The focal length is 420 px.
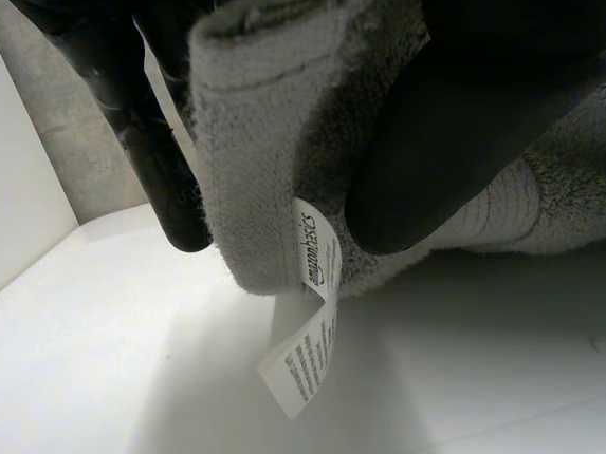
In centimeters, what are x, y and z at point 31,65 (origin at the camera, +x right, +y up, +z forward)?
(-36.8, 21.8, 56.9)

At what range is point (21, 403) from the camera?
221 millimetres

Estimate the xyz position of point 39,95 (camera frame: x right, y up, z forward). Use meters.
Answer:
(-0.365, 0.183, 0.582)

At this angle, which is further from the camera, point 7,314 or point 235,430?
point 7,314

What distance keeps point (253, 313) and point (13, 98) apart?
1.651 ft

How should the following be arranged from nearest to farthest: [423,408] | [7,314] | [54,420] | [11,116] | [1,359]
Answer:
[423,408], [54,420], [1,359], [7,314], [11,116]

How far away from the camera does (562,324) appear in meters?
0.176

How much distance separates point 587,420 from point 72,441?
20.4cm

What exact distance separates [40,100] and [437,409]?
64.8 centimetres

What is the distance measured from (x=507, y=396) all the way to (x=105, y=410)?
0.179 metres

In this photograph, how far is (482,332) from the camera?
184 mm

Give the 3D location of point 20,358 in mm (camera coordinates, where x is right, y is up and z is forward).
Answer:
(-186, -87, 272)

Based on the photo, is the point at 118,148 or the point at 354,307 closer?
the point at 354,307

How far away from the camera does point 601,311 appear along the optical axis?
178 millimetres

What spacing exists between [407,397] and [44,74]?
0.635 metres

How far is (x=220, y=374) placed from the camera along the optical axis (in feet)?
0.662

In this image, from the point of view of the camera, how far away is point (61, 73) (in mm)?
575

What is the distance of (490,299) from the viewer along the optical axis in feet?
0.676

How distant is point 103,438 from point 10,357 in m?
0.146

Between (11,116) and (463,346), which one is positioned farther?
(11,116)

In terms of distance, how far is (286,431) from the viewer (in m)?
0.158

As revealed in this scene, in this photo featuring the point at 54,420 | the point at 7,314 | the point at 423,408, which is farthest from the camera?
the point at 7,314

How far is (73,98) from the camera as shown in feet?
1.926
